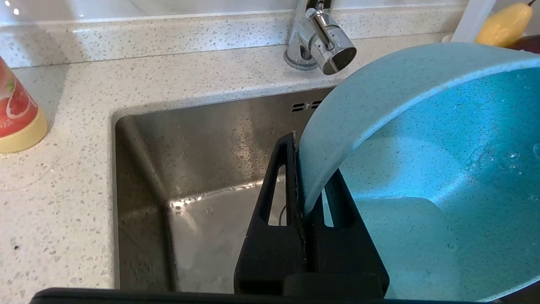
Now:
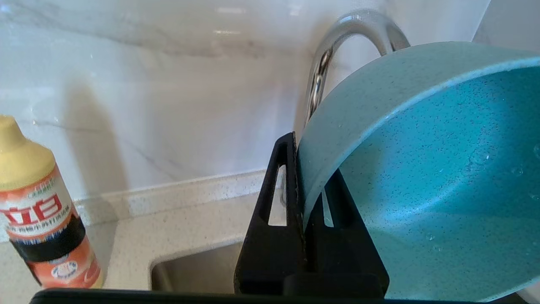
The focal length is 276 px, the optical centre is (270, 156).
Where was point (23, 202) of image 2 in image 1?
out of view
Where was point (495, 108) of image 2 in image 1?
moved
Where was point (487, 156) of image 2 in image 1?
moved
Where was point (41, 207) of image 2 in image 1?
out of view
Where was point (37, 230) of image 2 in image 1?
out of view
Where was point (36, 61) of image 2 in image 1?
out of view
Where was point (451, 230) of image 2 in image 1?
moved
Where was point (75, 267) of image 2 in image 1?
out of view
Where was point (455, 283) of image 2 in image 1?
moved
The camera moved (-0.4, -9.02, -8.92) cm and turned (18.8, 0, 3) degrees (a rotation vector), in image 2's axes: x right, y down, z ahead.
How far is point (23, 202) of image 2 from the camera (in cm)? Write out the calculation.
Same point in image 1: out of view, so can't triangulate
Depth by eye ≈ 22.3 cm
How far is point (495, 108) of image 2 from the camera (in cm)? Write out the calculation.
Same point in image 1: it moved, so can't triangulate
Depth by eye ≈ 11.8 cm
